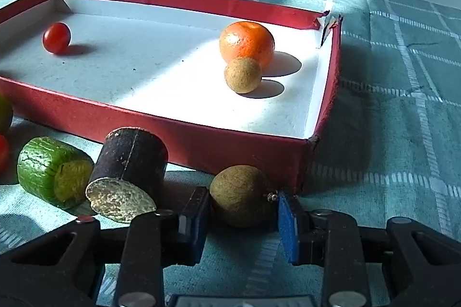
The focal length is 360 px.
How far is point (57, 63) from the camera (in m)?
0.273
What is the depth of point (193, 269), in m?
0.140
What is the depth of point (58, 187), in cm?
15.0
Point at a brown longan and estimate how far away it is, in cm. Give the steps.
Pixel: (242, 194)
Opposite edges: (234, 165), (250, 228)
Apparent size = √((250 - 234)² + (228 - 165)²) = 65 px
Actual size ≈ 2.7 cm
Depth = focal length · actual size / apparent size = 360 · 2.7 / 65 = 15.0 cm
